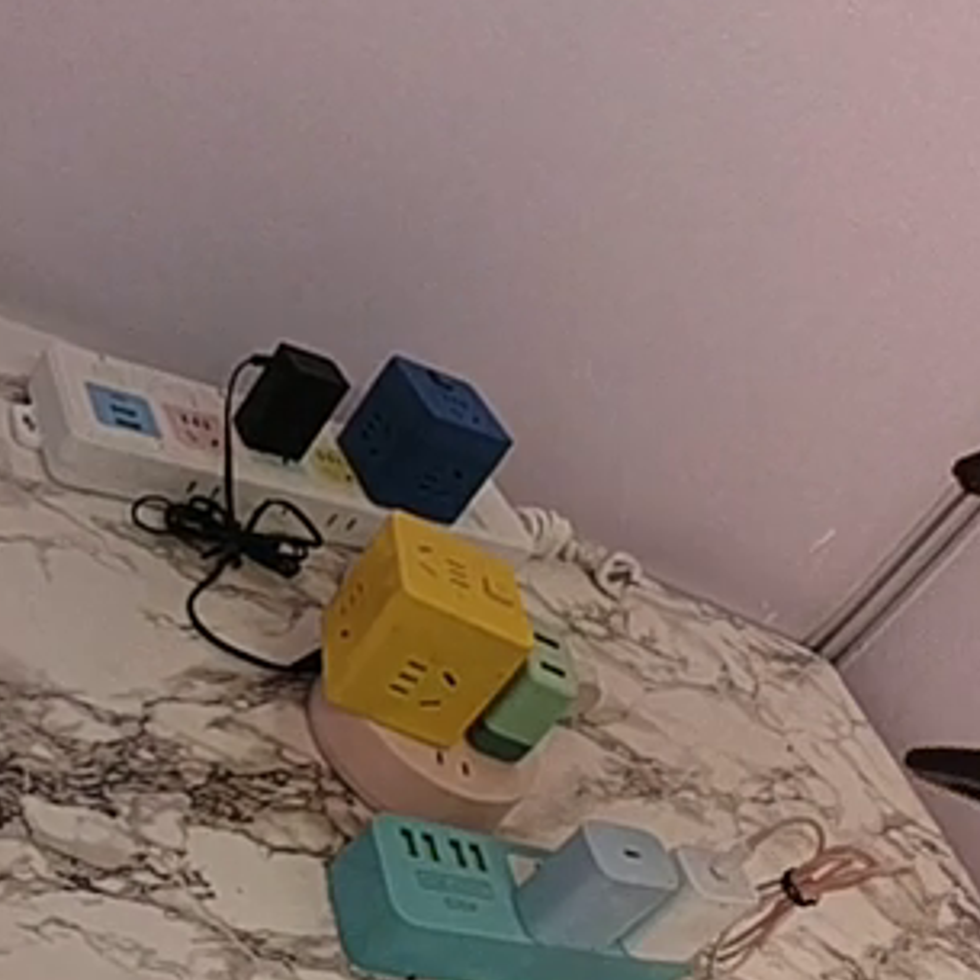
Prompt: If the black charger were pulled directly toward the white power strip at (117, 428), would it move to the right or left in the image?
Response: Left

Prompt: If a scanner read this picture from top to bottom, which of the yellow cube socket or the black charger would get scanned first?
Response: The black charger

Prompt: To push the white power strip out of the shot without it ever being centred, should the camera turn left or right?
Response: Right

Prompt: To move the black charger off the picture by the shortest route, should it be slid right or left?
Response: Left

